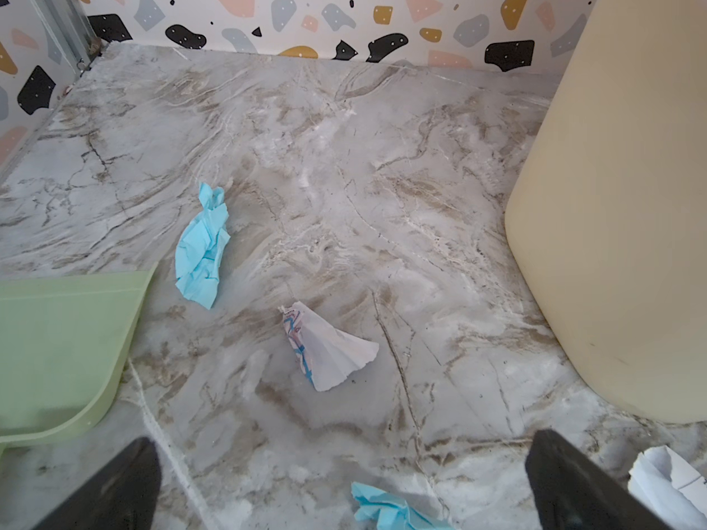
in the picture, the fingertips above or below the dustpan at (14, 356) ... below
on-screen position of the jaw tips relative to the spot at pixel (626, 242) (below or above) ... below
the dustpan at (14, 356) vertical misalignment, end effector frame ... 0.083 m down
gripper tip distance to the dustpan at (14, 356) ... 0.263 m
